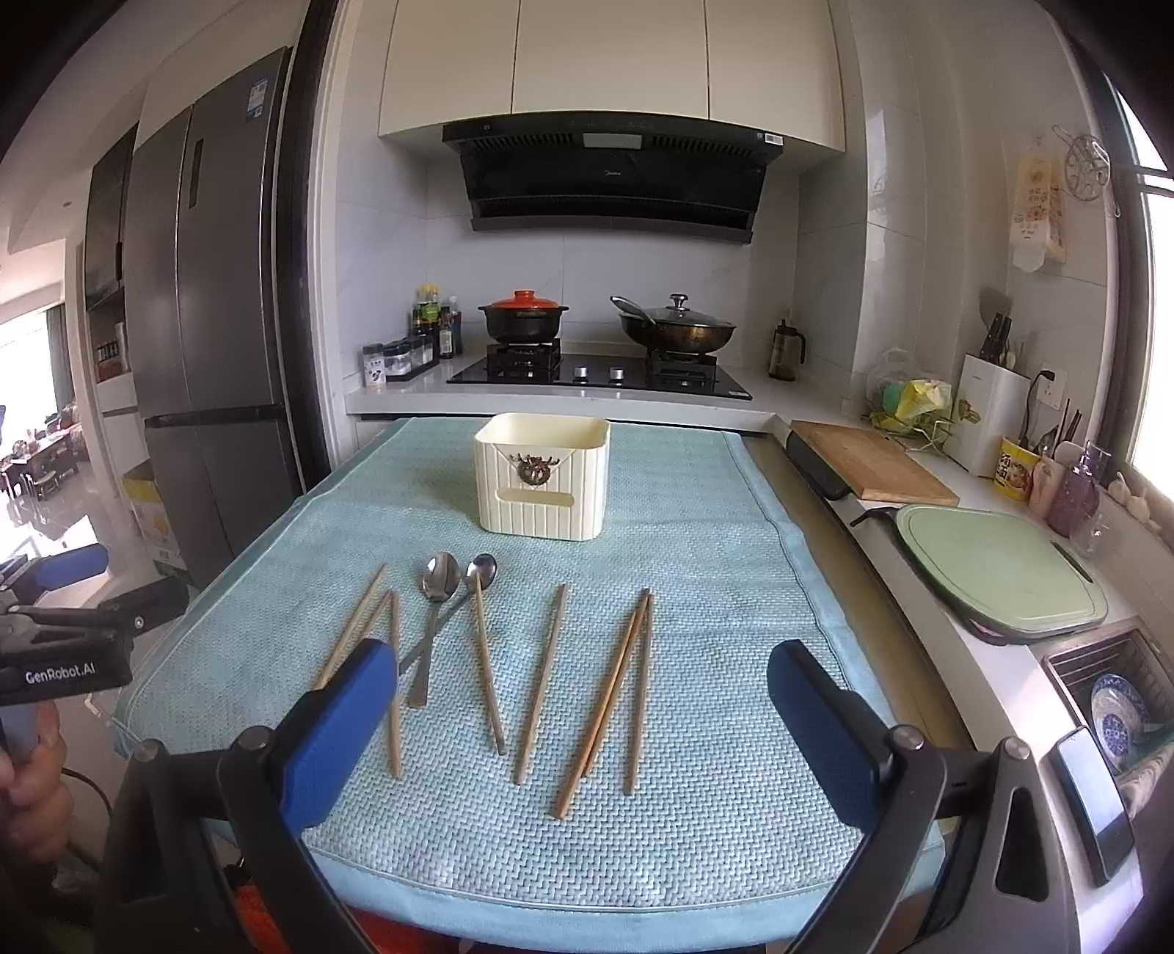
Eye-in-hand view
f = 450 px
Which edge of the photo, left or right, is the wooden board @ (x=874, y=465) nearer to?

right

In a top-bottom mirrored copy of this photo, which side shows the wooden board @ (x=874, y=465), left or right?

right

